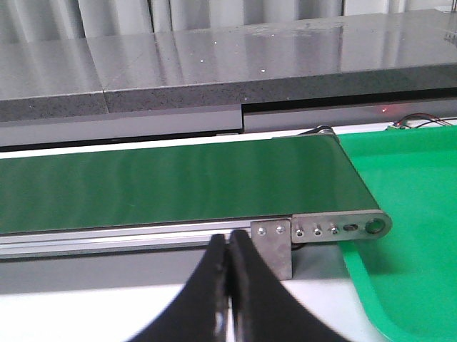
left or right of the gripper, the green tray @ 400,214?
Right
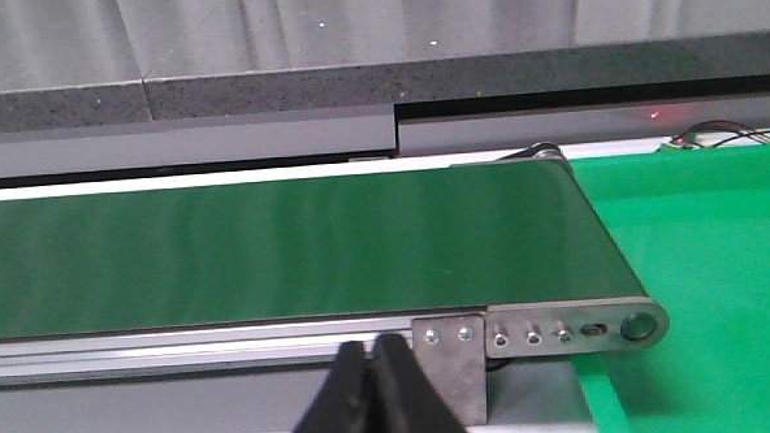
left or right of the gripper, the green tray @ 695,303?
Right
